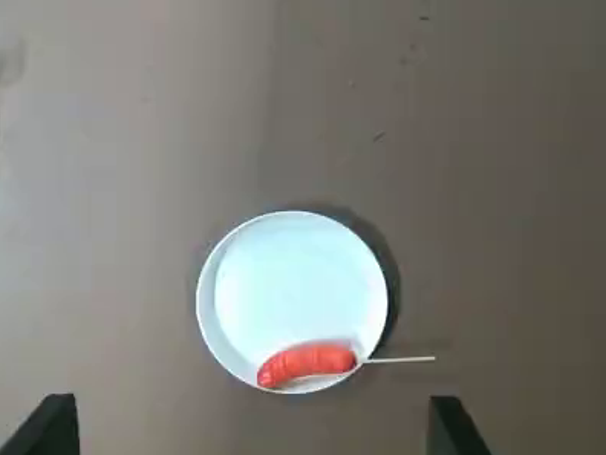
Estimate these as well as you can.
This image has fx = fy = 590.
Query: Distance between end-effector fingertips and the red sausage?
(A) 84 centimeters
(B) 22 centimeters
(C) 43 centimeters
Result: C
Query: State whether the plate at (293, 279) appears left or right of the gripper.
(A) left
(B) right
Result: B
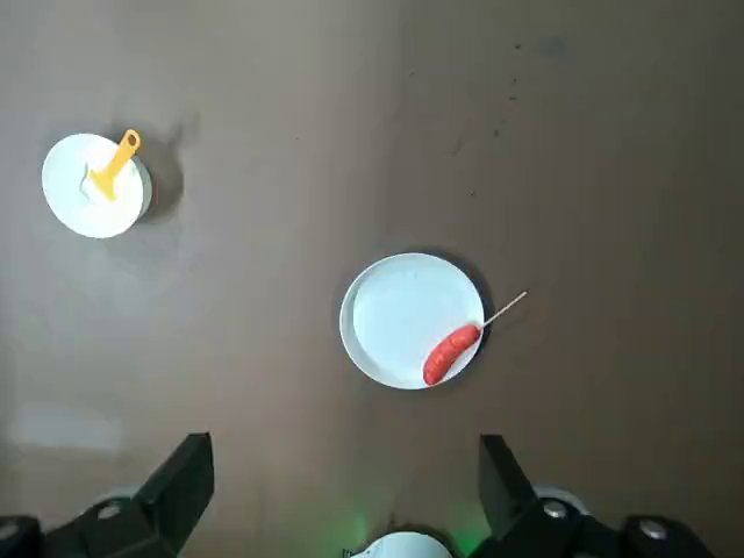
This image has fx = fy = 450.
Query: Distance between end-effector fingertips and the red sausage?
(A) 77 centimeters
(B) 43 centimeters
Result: B
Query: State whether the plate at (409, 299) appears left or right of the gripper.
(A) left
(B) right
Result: B
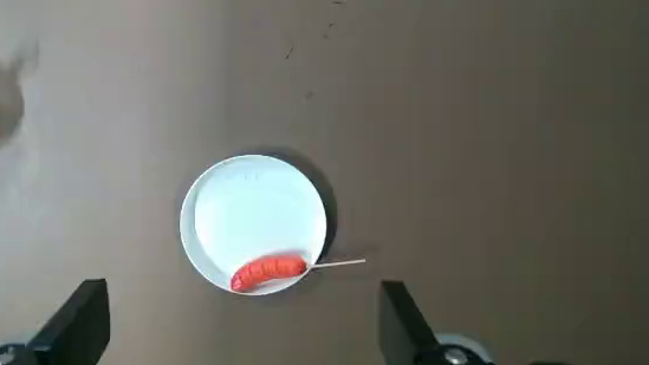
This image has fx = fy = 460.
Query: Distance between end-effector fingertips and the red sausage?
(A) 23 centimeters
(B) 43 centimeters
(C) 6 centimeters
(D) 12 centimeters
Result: B
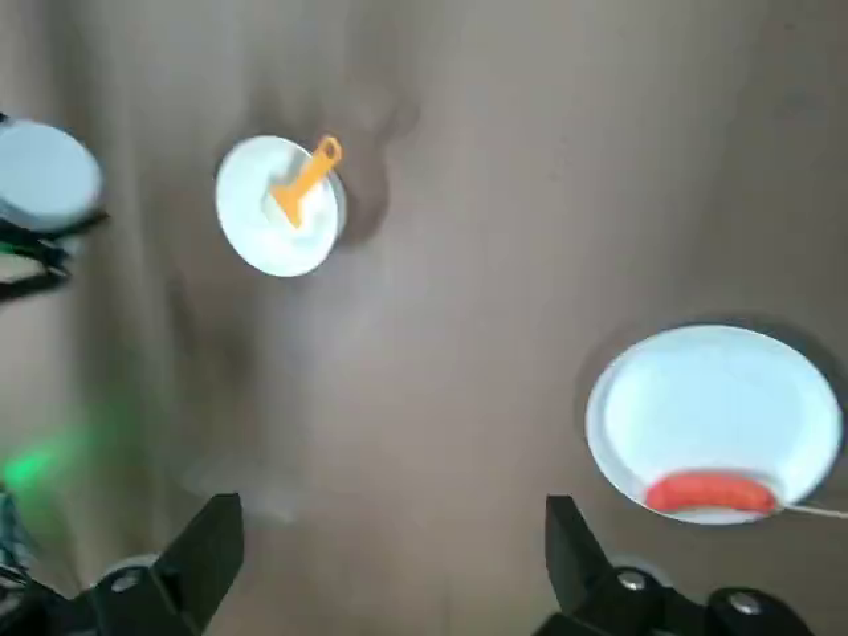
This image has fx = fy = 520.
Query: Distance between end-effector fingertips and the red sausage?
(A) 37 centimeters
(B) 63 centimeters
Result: A
